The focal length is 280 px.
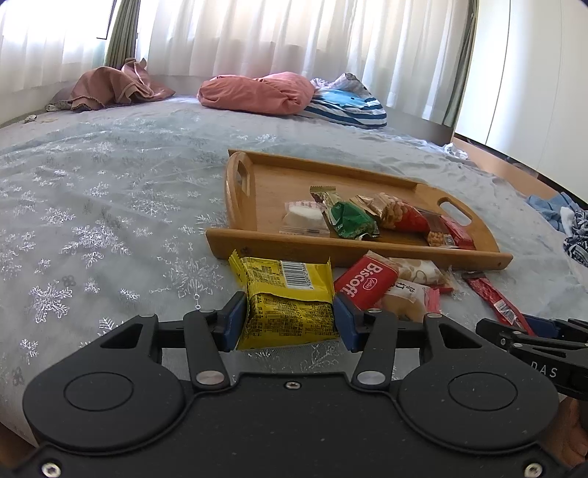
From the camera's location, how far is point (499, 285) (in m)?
0.257

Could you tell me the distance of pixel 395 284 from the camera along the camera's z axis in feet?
0.641

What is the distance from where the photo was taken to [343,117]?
1269 millimetres

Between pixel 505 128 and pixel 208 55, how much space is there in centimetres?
175.8

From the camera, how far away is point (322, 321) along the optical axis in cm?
13.9

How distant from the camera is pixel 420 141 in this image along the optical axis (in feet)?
4.227

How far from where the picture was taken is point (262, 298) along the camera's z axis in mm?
139

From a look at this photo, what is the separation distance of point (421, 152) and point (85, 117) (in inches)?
52.48

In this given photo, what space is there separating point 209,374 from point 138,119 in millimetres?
728

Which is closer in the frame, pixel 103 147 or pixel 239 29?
pixel 103 147

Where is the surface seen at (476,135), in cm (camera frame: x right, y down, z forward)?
(108.3, -57.0, 128.7)

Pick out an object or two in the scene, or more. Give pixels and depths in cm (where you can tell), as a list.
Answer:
- snowflake bedspread (91, 206): 22.6 cm
- yellow snack packet (286, 291): 14.9 cm
- red Biscoff packet (363, 279): 19.6 cm
- striped cushion (345, 106): 128.2 cm
- wooden tray (330, 253)
- pink pillow (257, 92): 103.5 cm

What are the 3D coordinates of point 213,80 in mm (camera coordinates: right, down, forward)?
(-358, -685, 1070)

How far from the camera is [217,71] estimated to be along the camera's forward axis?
1.446m

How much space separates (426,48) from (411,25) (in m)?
0.190

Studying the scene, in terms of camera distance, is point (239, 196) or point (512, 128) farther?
point (512, 128)

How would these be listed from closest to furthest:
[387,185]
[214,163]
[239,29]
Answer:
[214,163], [387,185], [239,29]

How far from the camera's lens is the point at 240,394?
0.178ft
